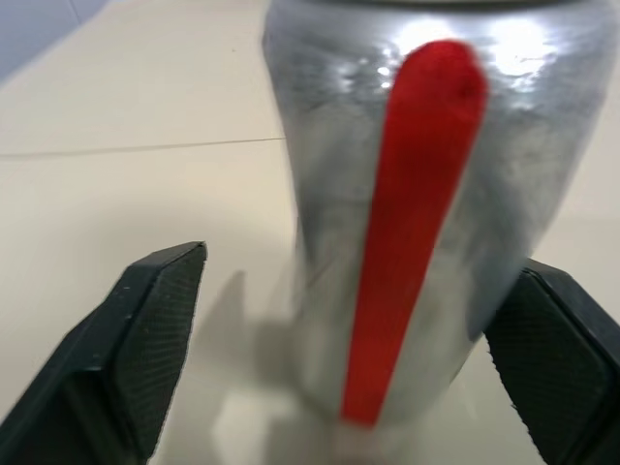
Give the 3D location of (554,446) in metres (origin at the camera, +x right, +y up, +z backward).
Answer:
(0.043, -0.037, -0.066)

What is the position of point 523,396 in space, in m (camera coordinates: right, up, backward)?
(0.041, -0.032, -0.073)

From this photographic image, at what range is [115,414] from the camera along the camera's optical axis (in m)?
0.06

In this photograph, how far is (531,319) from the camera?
7.2cm

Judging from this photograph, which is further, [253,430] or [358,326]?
[253,430]

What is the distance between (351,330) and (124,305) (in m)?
0.04

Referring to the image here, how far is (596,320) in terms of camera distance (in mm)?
64

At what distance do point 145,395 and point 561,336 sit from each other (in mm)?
73

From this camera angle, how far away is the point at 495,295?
75mm

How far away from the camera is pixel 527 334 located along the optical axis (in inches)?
2.85

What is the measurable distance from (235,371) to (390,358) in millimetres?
64

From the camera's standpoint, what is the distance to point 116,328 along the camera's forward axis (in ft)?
0.20

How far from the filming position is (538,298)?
0.07m

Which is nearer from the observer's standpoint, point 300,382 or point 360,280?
point 360,280

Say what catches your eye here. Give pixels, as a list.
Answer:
- jar [425,214]

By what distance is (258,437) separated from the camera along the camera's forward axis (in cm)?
10.7

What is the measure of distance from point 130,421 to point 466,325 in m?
0.06
